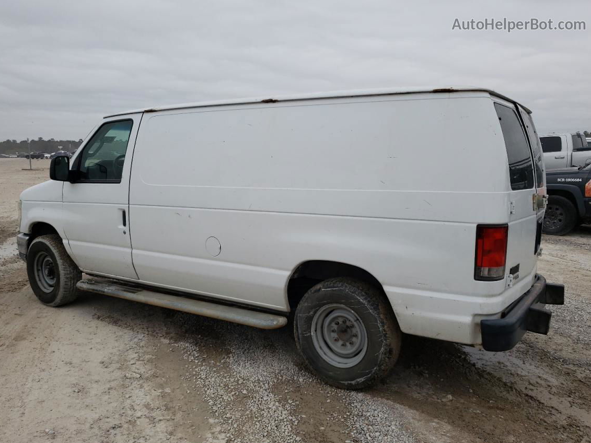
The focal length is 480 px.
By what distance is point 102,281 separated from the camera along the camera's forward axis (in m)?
5.16

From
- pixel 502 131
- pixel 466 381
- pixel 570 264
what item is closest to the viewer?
pixel 502 131

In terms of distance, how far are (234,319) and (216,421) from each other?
0.97 m

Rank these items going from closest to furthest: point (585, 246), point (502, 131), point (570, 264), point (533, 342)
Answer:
point (502, 131) < point (533, 342) < point (570, 264) < point (585, 246)

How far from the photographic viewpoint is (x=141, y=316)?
17.1 ft

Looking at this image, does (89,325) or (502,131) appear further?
(89,325)

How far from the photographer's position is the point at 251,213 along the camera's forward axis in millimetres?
3757

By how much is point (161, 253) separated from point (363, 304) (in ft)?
6.70

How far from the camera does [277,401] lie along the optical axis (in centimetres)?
340

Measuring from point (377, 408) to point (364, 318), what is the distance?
2.05 feet

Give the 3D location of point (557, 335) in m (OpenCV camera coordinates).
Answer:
(2.56, 1.12, 4.67)

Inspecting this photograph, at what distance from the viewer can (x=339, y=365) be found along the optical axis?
3571 mm

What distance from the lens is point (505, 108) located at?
341cm

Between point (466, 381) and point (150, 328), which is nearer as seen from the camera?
point (466, 381)

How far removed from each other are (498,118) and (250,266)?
6.89ft

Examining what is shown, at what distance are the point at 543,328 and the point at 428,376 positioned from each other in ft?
3.09

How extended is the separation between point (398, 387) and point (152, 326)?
2618mm

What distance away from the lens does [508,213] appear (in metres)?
2.94

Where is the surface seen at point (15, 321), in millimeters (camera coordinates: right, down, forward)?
(-3000, 1069, 5019)

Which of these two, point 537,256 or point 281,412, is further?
point 537,256

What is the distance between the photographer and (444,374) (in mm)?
3822

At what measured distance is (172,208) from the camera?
4.22 metres

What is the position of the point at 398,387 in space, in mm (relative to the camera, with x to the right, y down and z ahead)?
(789, 1268, 3614)
